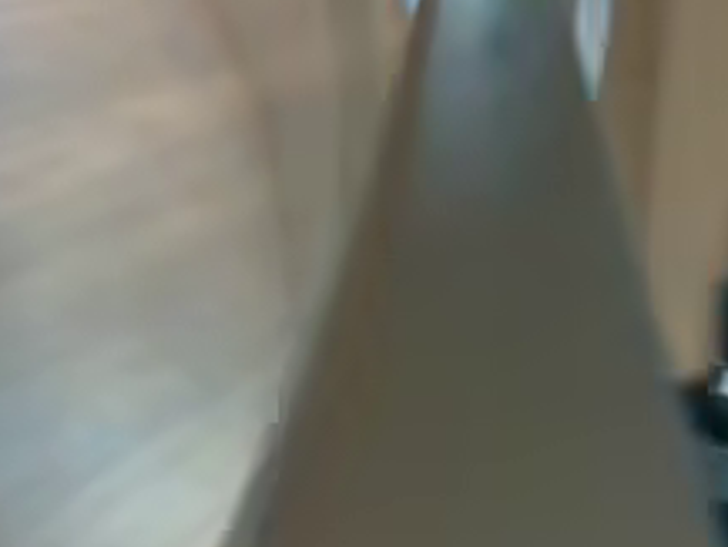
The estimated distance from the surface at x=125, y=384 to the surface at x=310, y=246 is 10.0 centimeters.
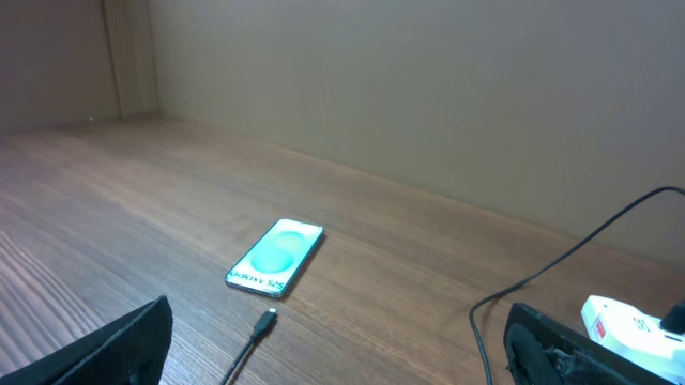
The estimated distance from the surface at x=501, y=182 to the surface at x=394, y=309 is 33.2 centimeters.
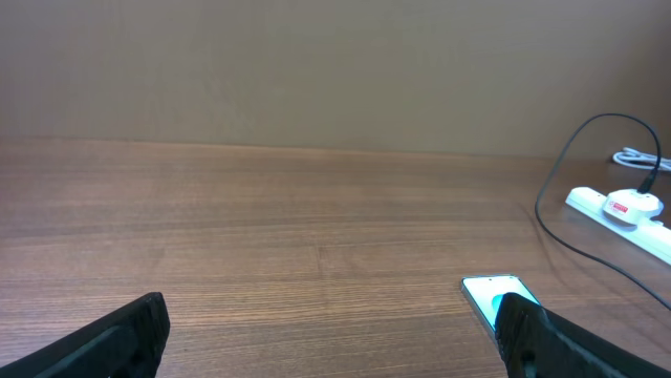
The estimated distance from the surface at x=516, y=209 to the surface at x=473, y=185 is 8.0 centimeters.
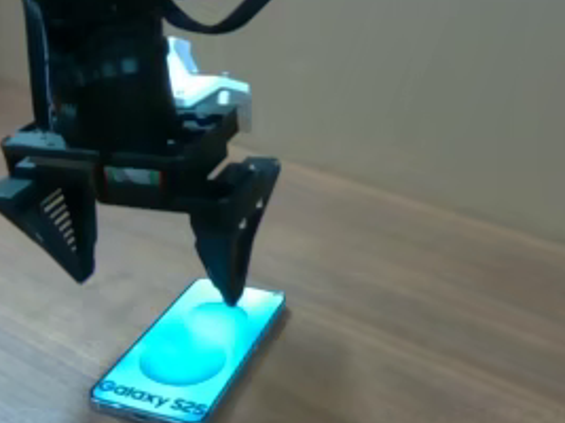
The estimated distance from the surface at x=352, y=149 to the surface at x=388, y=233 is 13.5 centimeters.
